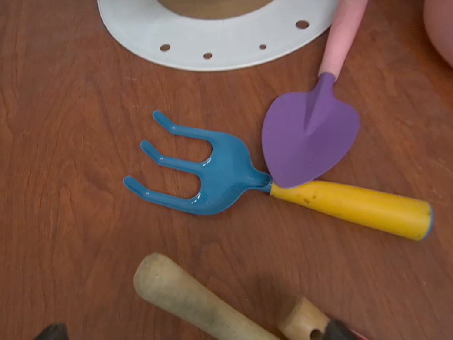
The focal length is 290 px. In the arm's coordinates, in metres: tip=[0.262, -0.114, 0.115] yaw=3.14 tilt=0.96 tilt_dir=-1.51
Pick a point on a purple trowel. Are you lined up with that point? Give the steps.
Purple trowel: at (311, 124)
Where the gripper would land if it went straight down: (208, 332)
Error right in the image ≈ 0.086 m
Error up in the image ≈ 0.139 m
Image right, in the arm's axes = (cos(yaw), sin(yaw)) = (cos(3.14), sin(3.14)) = (-1.000, 0.002)
Image up, in the arm's axes = (-sin(yaw), cos(yaw)) = (-0.002, -1.000)
Move = error right × image right + error up × image up = 0.086 × (-1.000, 0.002) + 0.139 × (-0.002, -1.000) = (-0.086, -0.139) m
Goal = tip + move = (0.262, -0.114) + (-0.086, -0.139) = (0.176, -0.253) m
Length of the move = √((-0.086)² + (-0.139)²) = 0.163 m
Lined up (within 0.02 m)? 0.163 ≥ 0.02, so no
